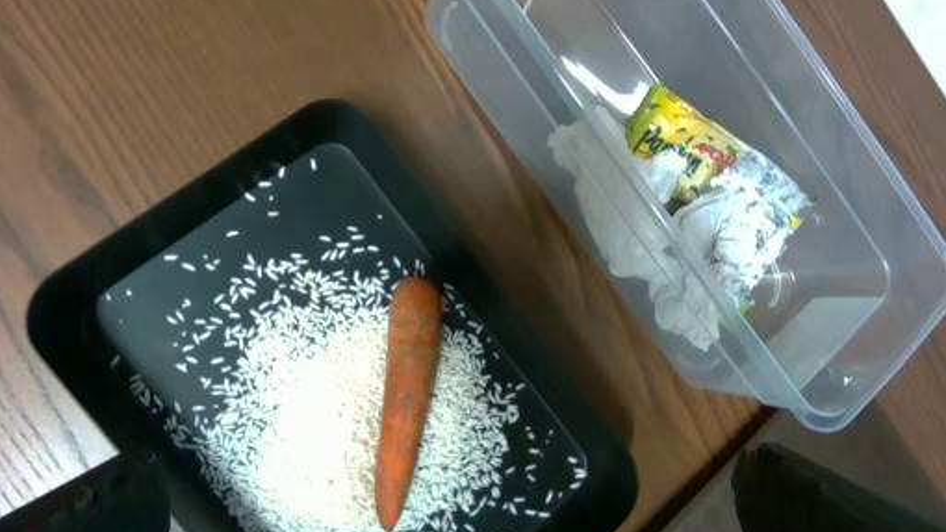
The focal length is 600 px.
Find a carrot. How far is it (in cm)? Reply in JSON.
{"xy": [416, 308], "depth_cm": 31.3}
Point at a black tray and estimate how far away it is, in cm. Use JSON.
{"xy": [86, 319], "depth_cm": 29.9}
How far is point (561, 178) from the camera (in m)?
0.337
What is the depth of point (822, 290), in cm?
37.8
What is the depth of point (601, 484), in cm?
35.0
